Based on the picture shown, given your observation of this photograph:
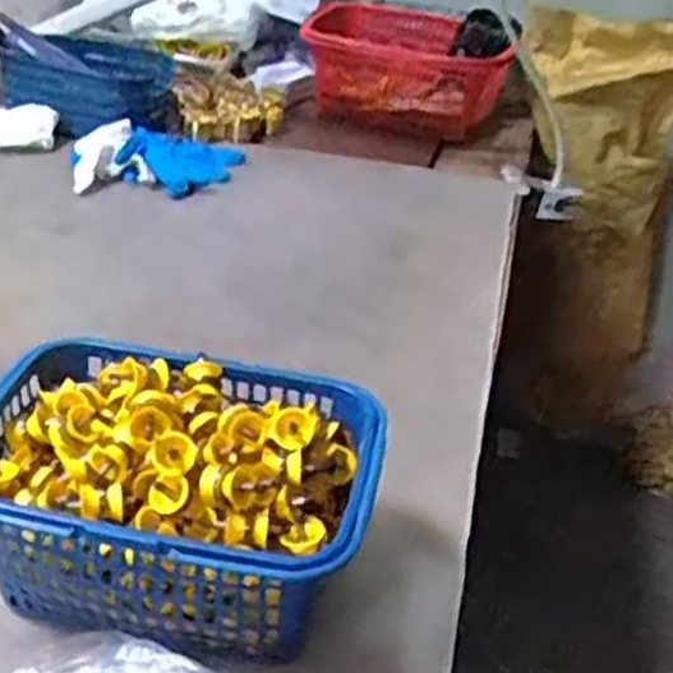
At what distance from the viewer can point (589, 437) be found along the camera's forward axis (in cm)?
164.7

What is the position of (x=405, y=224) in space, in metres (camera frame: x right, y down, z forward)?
(0.075, -0.122, 1.073)

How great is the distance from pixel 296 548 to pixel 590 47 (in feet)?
3.395

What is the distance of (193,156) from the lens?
1.153 metres

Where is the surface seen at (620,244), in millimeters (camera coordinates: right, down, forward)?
(428, -139, 1501)

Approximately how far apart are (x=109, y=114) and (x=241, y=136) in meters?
0.173

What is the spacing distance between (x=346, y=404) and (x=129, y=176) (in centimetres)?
56.0

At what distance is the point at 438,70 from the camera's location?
1287 millimetres

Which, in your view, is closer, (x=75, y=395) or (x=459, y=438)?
(x=75, y=395)

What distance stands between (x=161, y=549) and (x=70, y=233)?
1.849ft

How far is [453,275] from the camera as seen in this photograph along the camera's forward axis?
1.035 metres

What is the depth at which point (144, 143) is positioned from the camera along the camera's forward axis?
112.1cm

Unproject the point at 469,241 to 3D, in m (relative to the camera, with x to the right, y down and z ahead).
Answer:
(0.148, -0.105, 1.102)

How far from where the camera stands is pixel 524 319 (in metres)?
1.540

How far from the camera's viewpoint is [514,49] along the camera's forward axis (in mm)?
1216

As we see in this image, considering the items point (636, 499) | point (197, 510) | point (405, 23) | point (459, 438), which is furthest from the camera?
point (636, 499)

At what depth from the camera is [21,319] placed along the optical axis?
889 millimetres

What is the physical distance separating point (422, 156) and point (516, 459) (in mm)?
573

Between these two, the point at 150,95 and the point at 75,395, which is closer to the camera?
the point at 75,395

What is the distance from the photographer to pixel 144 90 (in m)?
1.258

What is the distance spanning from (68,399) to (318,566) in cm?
20.8

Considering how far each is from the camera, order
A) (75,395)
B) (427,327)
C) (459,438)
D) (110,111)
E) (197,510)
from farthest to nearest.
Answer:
(110,111) > (427,327) > (459,438) > (75,395) > (197,510)

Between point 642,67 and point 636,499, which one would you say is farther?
point 636,499
